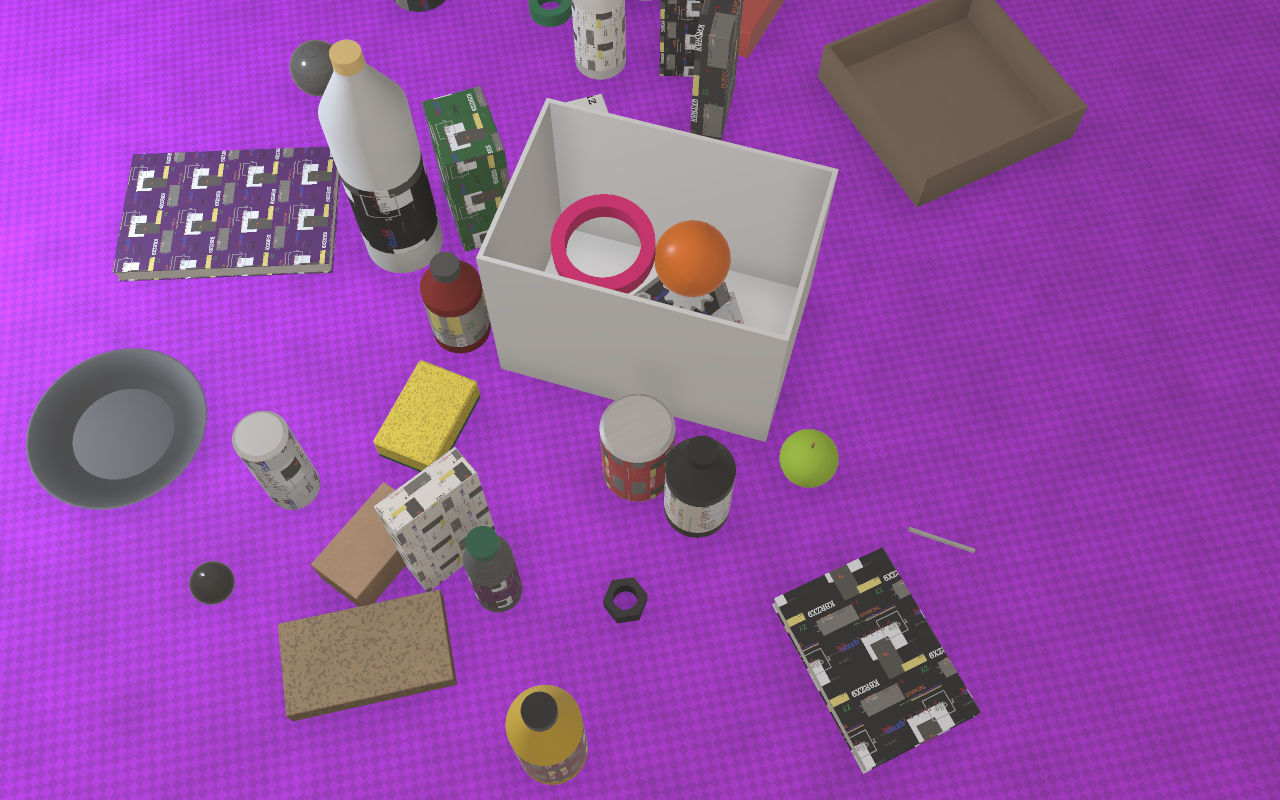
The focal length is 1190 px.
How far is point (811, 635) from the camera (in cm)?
115.1
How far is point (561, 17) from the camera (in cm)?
151.8
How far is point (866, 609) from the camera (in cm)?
116.3
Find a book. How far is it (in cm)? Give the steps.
Location: (874, 659)
Opposite edges: (829, 572), (922, 743)
Span in pixels = √((922 − 829)² + (743 − 572)²) = 195 px
Real span ≈ 18.1 cm
Distance = focal length × real span / span in pixels = 1190 × 18.1 / 195 = 110.5 cm
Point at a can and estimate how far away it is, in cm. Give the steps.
Location: (276, 459)
Opposite edges: (255, 476), (298, 444)
Span in pixels = √((298 − 255)² + (476 − 444)²) = 54 px
Real span ≈ 5.1 cm
Distance = focal length × real span / span in pixels = 1190 × 5.1 / 54 = 112.4 cm
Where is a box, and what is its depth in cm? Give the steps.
Location: (468, 161)
Opposite edges: (440, 176), (505, 160)
Span in pixels = √((505 − 440)² + (176 − 160)²) = 67 px
Real span ≈ 7.0 cm
Distance = focal length × real span / span in pixels = 1190 × 7.0 / 67 = 124.3 cm
